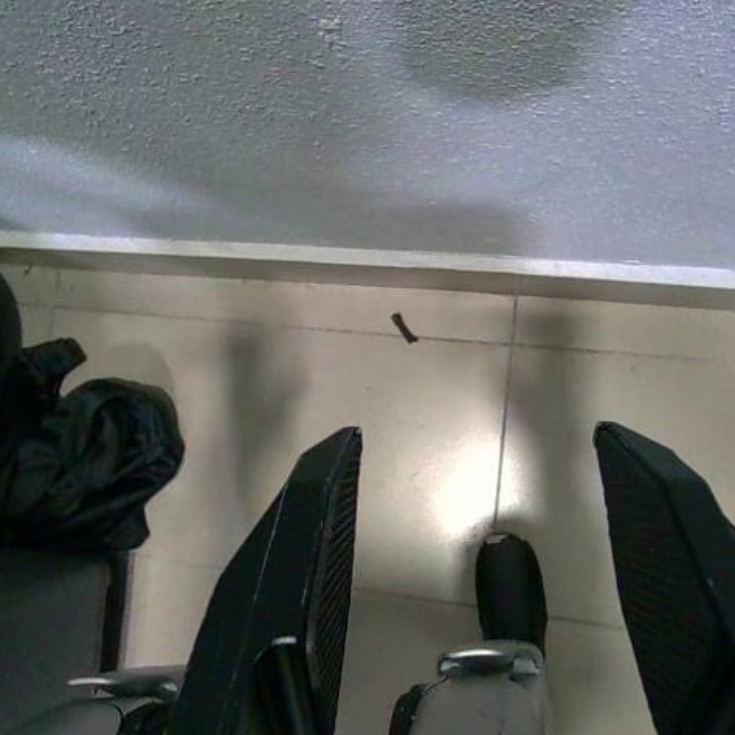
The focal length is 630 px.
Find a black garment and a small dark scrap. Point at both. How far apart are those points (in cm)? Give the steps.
Black garment: pixel (31, 465), depth ≈ 70.0 cm
Small dark scrap: pixel (410, 337), depth ≈ 71.1 cm
Offset in the image plane ≈ 44.9 cm
Depth offset = 71.1 − 70.0 = 1.1 cm
Total distance = √(offset in the image plane² + depth offset²) = √(44.9² + 1.1²) = 44.9 cm
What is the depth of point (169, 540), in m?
0.740
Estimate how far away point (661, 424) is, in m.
0.660
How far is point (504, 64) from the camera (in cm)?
27.8
